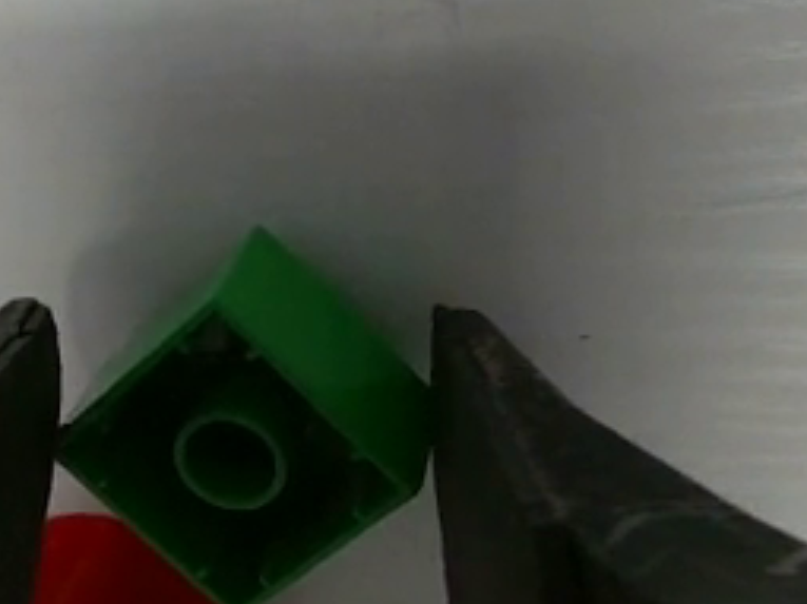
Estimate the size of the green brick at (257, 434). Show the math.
Physical size ~ 3.7 cm
Edge pixels: (153, 538), (368, 324)
Size in pixels = sqrt((368 - 153)**2 + (538 - 324)**2) = 303 px
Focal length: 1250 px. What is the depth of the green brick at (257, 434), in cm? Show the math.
Depth = focal length * physical size / size in pixels = 1250 * 3.7 / 303 = 15.3 cm
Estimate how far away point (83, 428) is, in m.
0.147
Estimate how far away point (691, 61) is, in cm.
13.3
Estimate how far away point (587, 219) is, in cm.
14.3
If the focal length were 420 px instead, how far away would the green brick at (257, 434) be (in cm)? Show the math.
Depth = focal length * physical size / size in pixels = 420 * 3.7 / 303 = 5.1 cm
